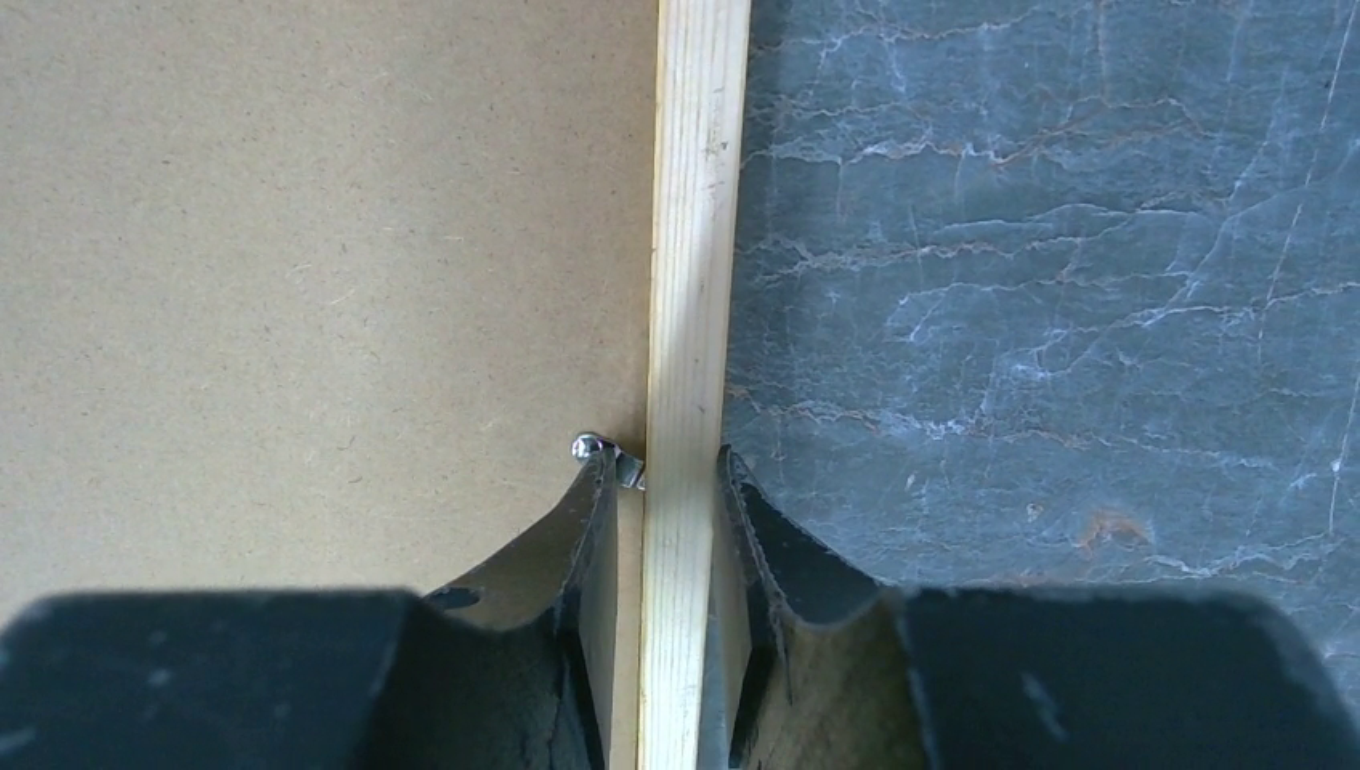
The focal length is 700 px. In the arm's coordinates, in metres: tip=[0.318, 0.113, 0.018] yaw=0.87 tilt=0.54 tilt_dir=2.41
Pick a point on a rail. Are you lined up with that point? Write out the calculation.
Rail: pixel (693, 210)
Going straight down, the gripper lands at: (669, 465)
Gap right in the picture ≈ 0.005 m
Gap up in the picture ≈ 0.055 m
Picture right, in the arm's axes = (cos(yaw), sin(yaw)) = (cos(0.87), sin(0.87)) = (0.645, 0.764)
Picture up, in the arm's axes = (-sin(yaw), cos(yaw)) = (-0.764, 0.645)
Move = gap right · picture right + gap up · picture up = 0.005 · (0.645, 0.764) + 0.055 · (-0.764, 0.645) = (-0.039, 0.039) m
New position = tip + move = (0.318, 0.113) + (-0.039, 0.039) = (0.279, 0.152) m
Distance to move = √((-0.039)² + 0.039²) = 0.055 m
Lined up (within 0.02 m)? 0.055 ≥ 0.02, so no
